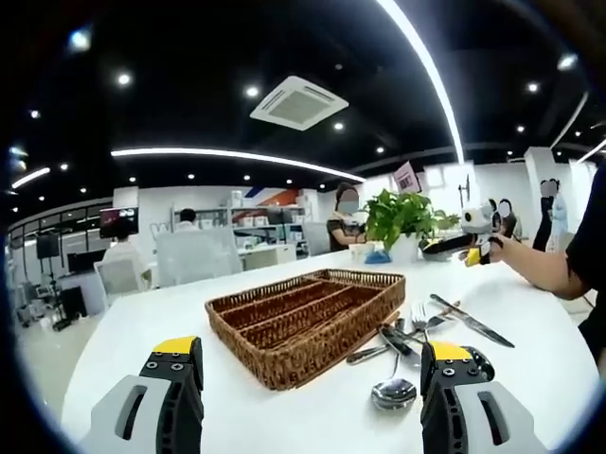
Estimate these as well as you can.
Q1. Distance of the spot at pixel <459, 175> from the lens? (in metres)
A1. Maybe 3.458 m.

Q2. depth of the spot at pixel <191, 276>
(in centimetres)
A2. The spot at pixel <191, 276> sits about 85.9 cm away.

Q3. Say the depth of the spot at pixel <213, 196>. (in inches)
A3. Estimated at 161.6 in.

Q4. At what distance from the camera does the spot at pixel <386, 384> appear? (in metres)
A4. Roughly 0.151 m from the viewpoint.

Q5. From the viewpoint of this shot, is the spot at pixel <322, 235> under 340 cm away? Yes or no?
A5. yes

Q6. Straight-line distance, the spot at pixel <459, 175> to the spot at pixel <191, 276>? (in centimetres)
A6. About 503.5 cm, straight-line.

